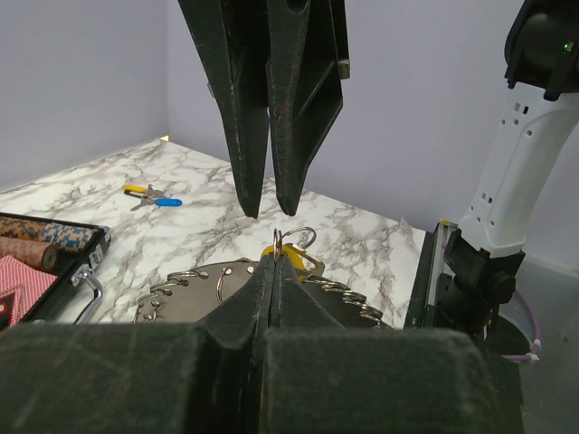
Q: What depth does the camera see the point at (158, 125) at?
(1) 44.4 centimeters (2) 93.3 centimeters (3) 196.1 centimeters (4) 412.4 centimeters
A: 2
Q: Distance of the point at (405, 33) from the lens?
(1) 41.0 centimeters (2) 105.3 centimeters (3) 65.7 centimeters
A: 3
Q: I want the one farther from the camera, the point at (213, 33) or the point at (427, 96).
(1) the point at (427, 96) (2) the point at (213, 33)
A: 1
